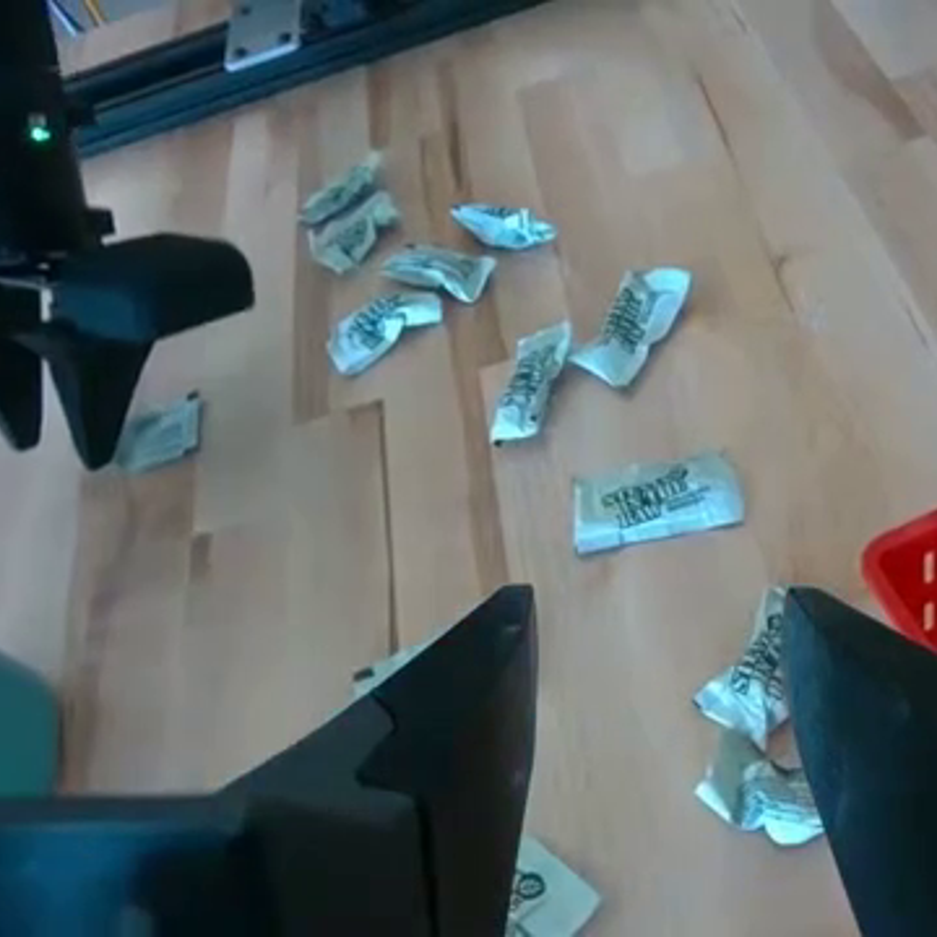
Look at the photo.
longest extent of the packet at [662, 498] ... 5.9 centimeters
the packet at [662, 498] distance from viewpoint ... 30.1 centimeters
